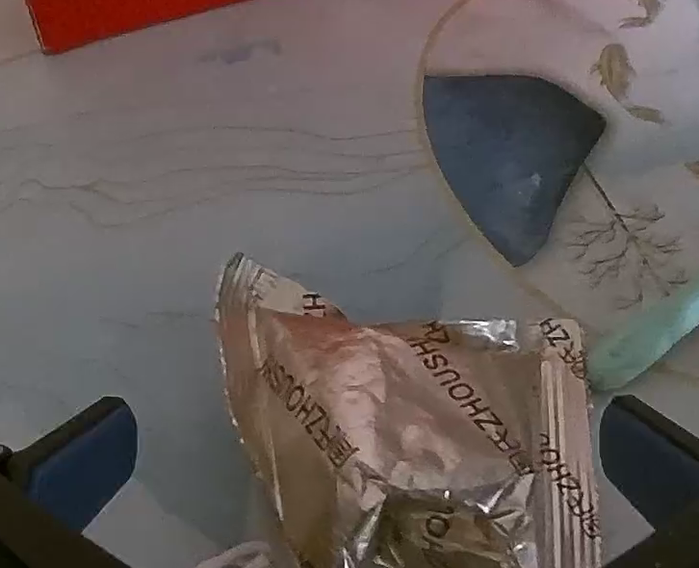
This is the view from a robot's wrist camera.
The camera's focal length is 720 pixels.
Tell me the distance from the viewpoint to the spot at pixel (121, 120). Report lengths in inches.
10.2 in.

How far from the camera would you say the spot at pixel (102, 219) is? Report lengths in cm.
23.3 cm.

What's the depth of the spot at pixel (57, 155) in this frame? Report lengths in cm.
25.0 cm.

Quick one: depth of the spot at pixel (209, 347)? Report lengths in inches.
8.1 in.

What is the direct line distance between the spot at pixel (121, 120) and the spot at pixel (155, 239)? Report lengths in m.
0.061 m.

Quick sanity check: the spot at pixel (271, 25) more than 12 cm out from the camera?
Yep.

